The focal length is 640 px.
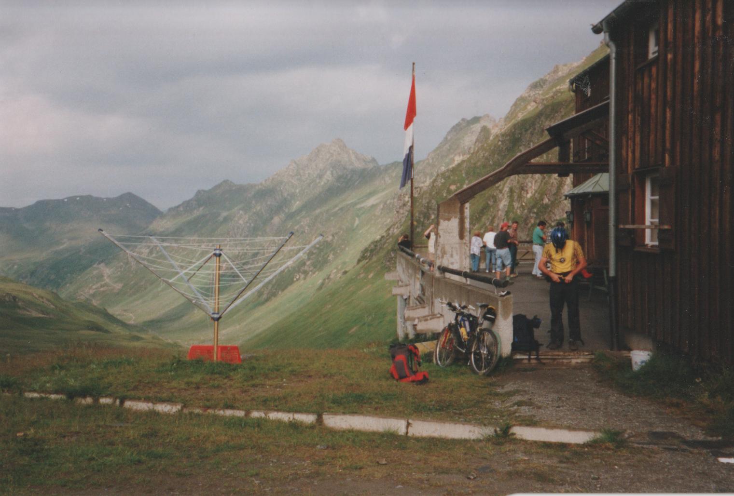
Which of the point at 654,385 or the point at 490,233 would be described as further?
the point at 490,233

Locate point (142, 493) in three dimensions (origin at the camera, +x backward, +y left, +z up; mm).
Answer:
(-6625, 2329, -2549)

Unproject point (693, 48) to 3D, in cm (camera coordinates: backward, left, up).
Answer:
(-1083, -554, 338)

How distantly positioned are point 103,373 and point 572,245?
36.1 ft

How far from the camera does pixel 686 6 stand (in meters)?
11.0

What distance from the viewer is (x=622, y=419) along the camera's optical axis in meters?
8.89

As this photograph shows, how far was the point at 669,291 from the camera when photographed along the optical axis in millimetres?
11438

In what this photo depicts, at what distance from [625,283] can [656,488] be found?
24.9 feet

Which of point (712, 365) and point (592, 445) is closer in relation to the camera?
point (592, 445)

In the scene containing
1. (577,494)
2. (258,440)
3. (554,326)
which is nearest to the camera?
(577,494)

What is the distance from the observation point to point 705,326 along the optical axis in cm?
1038

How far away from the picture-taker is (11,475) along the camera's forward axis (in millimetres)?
7203

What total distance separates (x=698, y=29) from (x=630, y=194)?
3.52 meters

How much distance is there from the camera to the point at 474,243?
26.6 m

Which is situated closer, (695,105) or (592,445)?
(592,445)

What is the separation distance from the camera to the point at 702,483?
6.42 meters

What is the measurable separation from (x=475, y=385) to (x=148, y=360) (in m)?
9.87

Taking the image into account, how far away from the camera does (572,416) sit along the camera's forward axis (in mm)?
9141

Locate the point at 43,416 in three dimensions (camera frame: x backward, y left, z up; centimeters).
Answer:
(-1073, 544, -284)

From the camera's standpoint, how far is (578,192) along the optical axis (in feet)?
77.5

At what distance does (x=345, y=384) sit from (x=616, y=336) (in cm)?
557

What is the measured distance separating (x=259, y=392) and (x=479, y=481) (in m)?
6.87

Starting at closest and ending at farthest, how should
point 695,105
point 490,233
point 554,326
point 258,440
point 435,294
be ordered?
point 258,440 < point 695,105 < point 554,326 < point 435,294 < point 490,233
